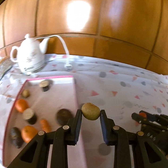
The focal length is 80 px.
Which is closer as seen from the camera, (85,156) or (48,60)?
(85,156)

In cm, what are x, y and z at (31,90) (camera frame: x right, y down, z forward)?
(-18.6, 2.2, 24.9)

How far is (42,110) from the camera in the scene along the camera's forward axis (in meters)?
0.195

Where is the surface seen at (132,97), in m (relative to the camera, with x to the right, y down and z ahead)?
(0.185, 0.048, 0.273)

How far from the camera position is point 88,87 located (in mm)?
285

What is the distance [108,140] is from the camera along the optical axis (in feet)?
0.194

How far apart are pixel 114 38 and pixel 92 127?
448mm

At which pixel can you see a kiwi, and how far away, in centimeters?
[90,111], 10.9 centimeters

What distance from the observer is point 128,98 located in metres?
0.267

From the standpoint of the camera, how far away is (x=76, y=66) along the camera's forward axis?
413mm

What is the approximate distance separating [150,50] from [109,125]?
58.4 centimetres

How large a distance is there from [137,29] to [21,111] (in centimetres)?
63.7

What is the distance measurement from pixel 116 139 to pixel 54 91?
0.236 metres

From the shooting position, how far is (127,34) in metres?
0.359

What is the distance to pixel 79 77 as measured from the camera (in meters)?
0.317

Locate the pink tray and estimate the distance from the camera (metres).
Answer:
[64,95], 0.246 metres

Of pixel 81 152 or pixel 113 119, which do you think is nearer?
pixel 81 152

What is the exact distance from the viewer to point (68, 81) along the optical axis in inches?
11.21

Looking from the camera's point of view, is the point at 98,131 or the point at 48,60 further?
the point at 48,60
